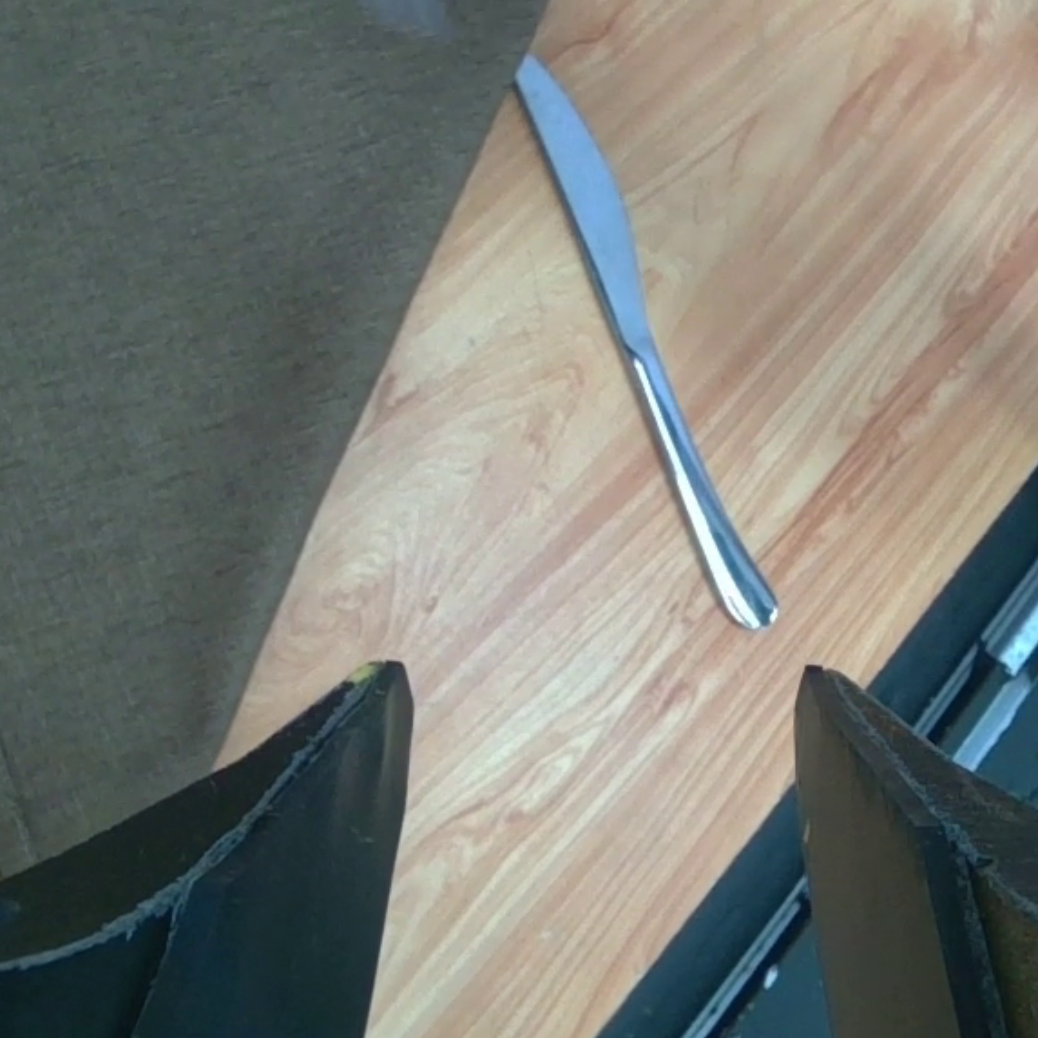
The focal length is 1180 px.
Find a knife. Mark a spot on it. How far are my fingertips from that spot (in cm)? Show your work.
Where the fingertips would meet: pixel (601, 694), depth ≈ 14.9 cm
Knife: pixel (643, 370), depth ≈ 42.6 cm
Ahead = object depth − fingertip depth = 42.6 − 14.9 = 27.7 cm
Right of the fingertips ≈ 1.4 cm
Down from the fingertips ≈ -8.2 cm
Total distance = √(ahead² + right² + down²) = √(27.7² + 1.4² + (-8.2)²) = 28.9 cm
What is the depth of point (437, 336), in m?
0.397
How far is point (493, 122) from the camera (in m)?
0.412
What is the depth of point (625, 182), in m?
0.430
